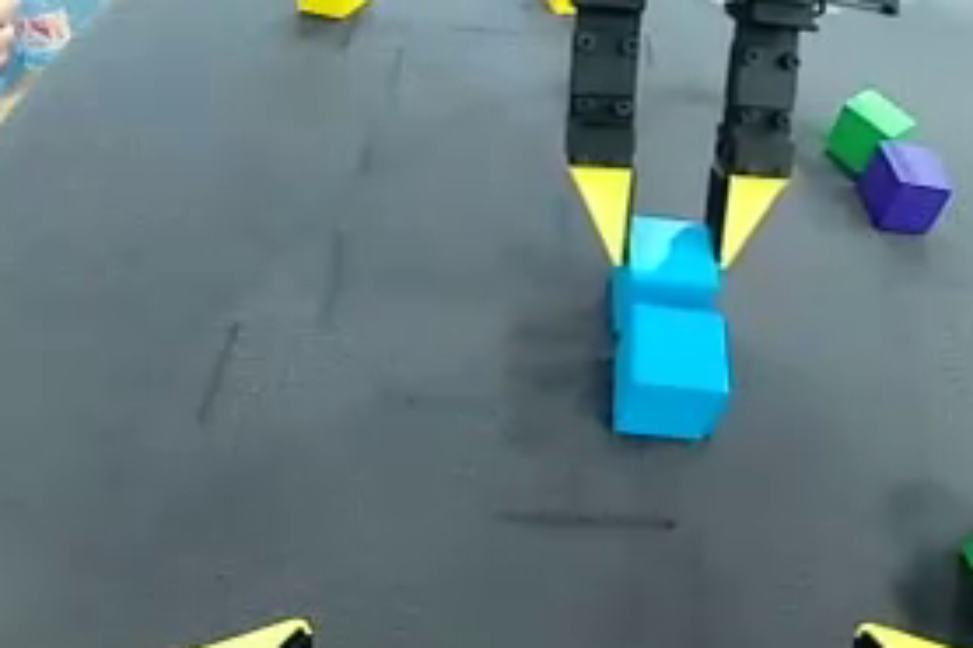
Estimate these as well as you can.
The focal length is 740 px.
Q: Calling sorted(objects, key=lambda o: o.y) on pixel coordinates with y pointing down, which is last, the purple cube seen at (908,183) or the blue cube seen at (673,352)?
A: The blue cube
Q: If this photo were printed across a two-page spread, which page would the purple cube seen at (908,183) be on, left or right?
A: Right
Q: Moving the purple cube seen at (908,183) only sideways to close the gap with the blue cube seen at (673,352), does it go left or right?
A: Left
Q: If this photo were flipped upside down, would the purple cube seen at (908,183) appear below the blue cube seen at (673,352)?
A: Yes
